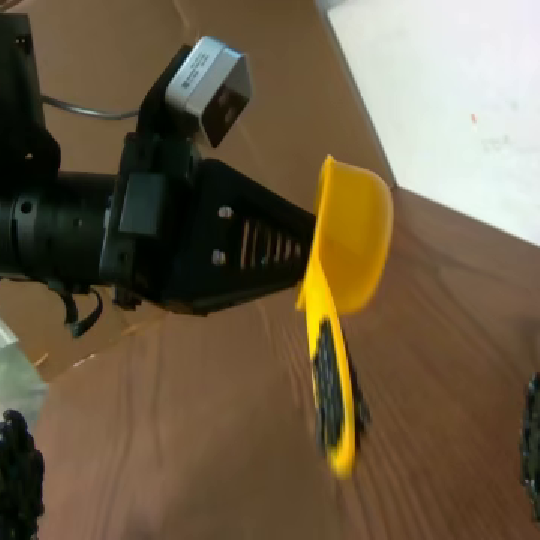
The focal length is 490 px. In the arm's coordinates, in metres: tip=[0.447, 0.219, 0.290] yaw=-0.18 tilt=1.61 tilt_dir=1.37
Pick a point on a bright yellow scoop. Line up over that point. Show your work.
Bright yellow scoop: at (353, 219)
Where the gripper would land: below the picture
Error right in the picture ≈ 0.038 m
Error up in the picture ≈ 0.105 m
Picture right, in the arm's axes = (cos(yaw), sin(yaw)) = (cos(-0.18), sin(-0.18)) = (0.984, -0.179)
Picture up, in the arm's axes = (-sin(yaw), cos(yaw)) = (0.179, 0.984)
Move = error right · picture right + error up · picture up = 0.038 · (0.984, -0.179) + 0.105 · (0.179, 0.984) = (0.056, 0.097) m
Goal = tip + move = (0.447, 0.219) + (0.056, 0.097) = (0.503, 0.316) m
Distance to move = √(0.056² + 0.097²) = 0.112 m
Already lined up (within 0.02 m)? 0.112 ≥ 0.02, so no
